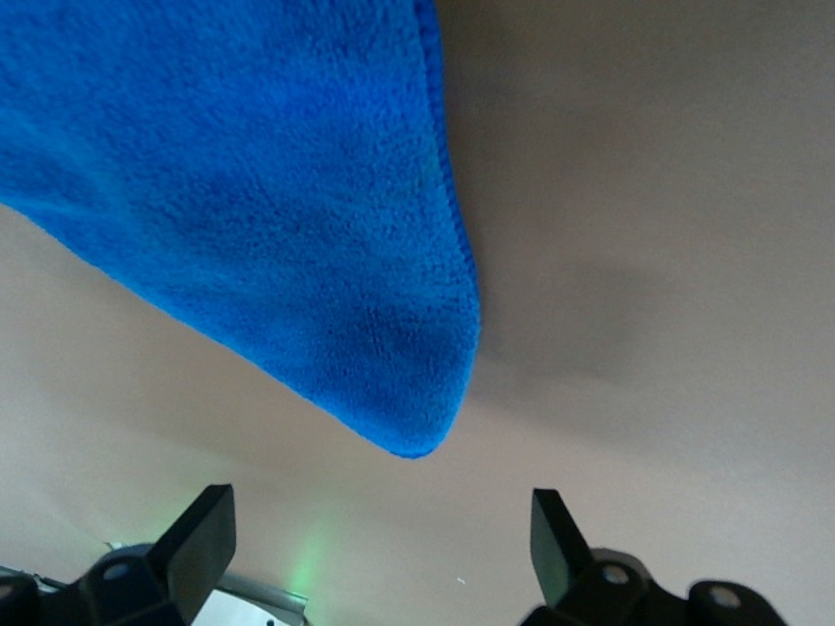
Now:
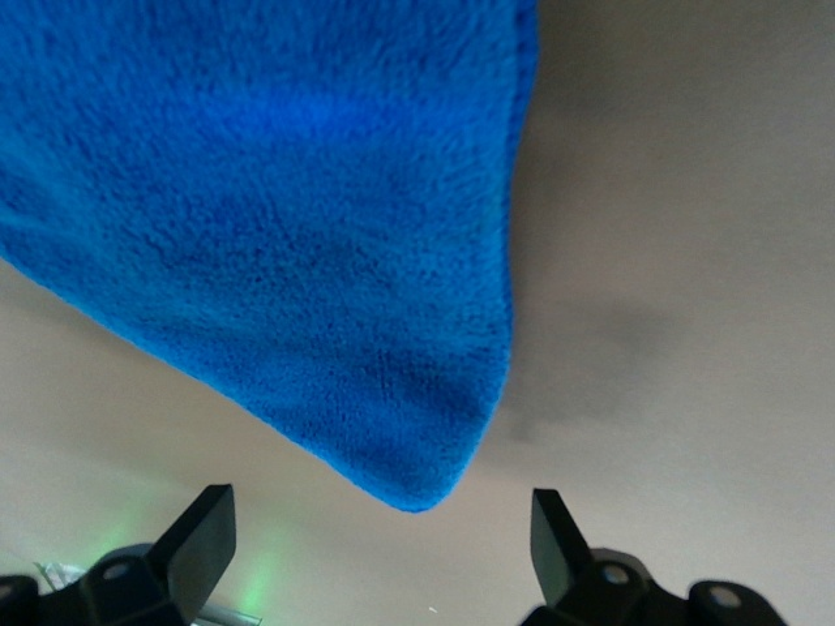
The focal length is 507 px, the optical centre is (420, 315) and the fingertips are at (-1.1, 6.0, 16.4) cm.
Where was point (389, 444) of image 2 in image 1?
[385, 394]
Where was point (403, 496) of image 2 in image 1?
[400, 441]
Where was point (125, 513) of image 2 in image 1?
[187, 491]
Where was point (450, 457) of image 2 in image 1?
[437, 402]
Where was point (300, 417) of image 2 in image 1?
[309, 375]
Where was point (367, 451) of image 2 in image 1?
[367, 402]
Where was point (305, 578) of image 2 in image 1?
[345, 551]
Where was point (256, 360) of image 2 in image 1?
[265, 322]
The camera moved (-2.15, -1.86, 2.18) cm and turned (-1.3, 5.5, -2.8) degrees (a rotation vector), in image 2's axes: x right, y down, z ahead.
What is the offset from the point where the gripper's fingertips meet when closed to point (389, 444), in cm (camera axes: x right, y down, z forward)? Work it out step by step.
In image 1: (385, 394)
Lens distortion: small
Corrected for the turn = (385, 394) rotated by (1.3, -5.5, 2.8) degrees = (332, 380)
Shift in y = 380 - 444 = -64 px
Pixels from centre = 380 - 315 = 65 px
Depth = (focal length * move down - pixels from centre * move ahead) / shift = (507 * (-1.86) - 65 * 2.18) / (-64) = (-943.02 - 141.7) / (-64) = -1084.72 / (-64) = 16.9 cm
Right of the camera = (x - centre x) * depth / focal length = (389 - 420) * 16.9 / 507 = -1.0 cm
Down from the camera = (y - centre y) * depth / focal length = (444 - 315) * 16.9 / 507 = 4.3 cm
Offset = (right, down, depth) - fingertips = (-1.0, 4.3, 16.9) - (-1.1, 6.0, 16.4) = (0.1, -1.7, 0.5) cm
Between the fingers? maybe
